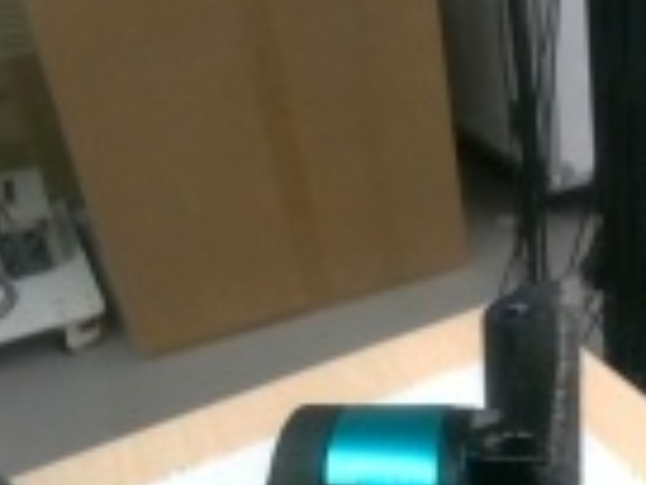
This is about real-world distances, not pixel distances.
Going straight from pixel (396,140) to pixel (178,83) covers 1.4 ft.
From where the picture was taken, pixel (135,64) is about 6.6 ft away.
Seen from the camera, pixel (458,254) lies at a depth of 7.7 ft.
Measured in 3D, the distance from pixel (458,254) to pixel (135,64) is 2.6 ft.
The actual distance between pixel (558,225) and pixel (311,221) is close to 1.9 ft.
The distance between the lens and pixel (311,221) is 7.2 ft.
